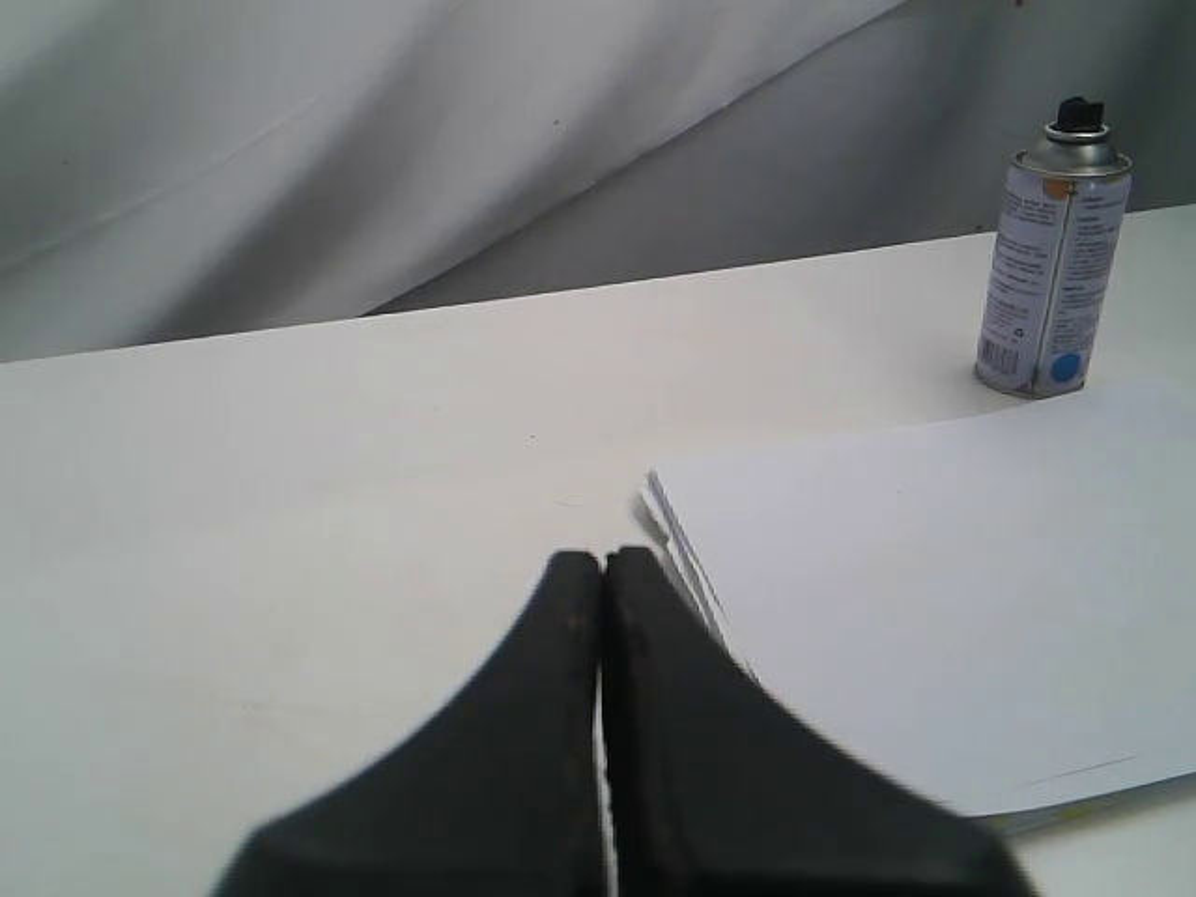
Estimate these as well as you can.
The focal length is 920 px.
Roughly how far is the can at [1051, 262] from the paper at [935, 582] in the actual scene? Looks like 20.4 cm.
The paper at [935, 582] — depth? Depth: 40.2 cm.
How big is the can at [1051, 262] along its longest side? close to 16.4 cm
From the camera, how far is the can at [1051, 262]? It's roughly 49.6 cm from the lens.
